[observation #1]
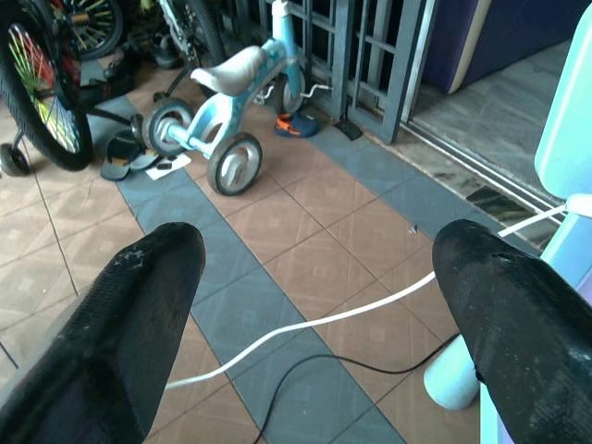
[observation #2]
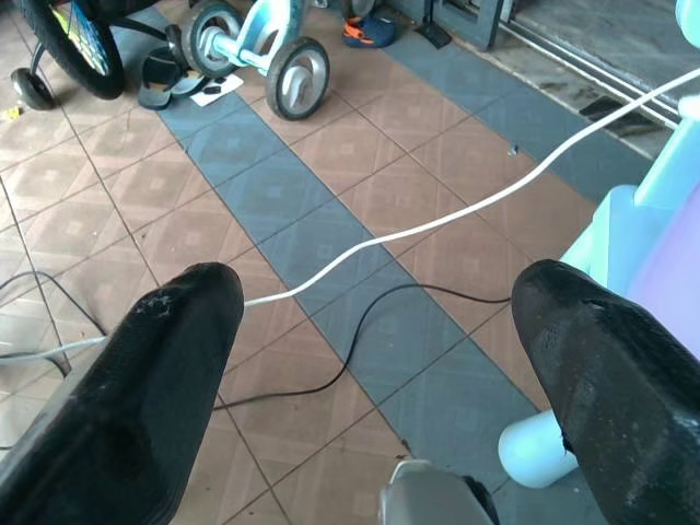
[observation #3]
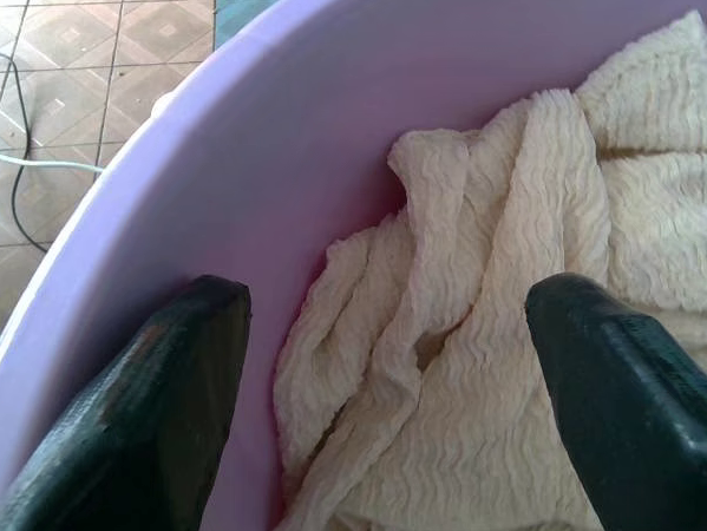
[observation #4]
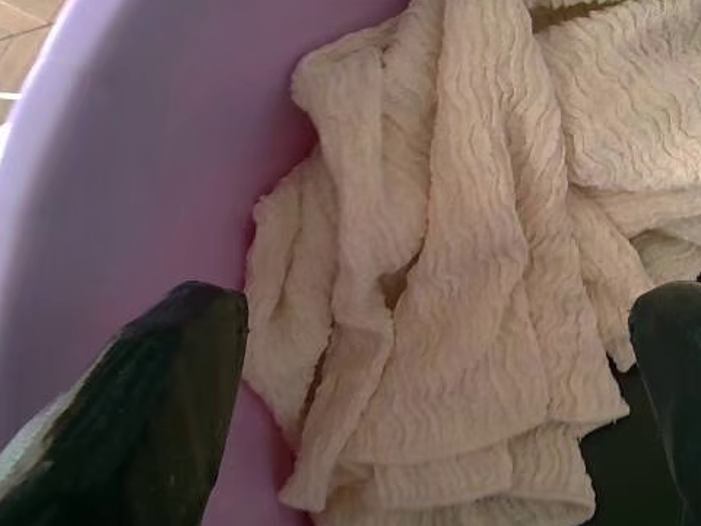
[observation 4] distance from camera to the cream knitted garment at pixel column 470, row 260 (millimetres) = 135
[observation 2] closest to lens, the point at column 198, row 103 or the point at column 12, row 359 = point at column 12, row 359
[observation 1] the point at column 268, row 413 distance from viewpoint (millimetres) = 715
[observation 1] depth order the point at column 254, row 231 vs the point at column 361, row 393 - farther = point at column 254, row 231
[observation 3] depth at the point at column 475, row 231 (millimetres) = 122
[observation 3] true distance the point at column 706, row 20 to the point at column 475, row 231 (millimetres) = 93
